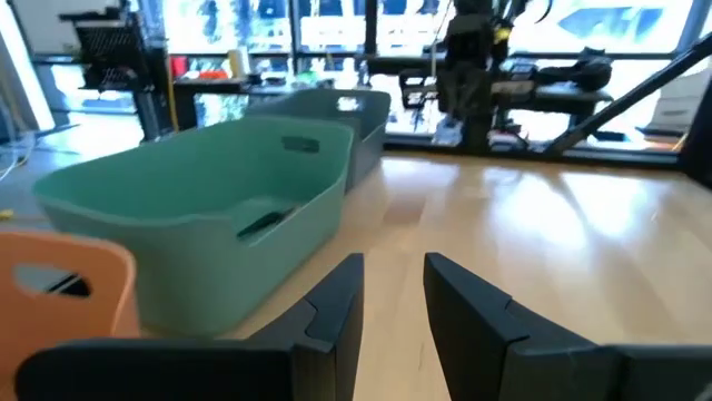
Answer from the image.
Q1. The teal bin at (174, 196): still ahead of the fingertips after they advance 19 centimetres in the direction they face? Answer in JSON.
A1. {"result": true}

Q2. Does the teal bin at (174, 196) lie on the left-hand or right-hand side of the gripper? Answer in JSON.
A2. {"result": "left"}

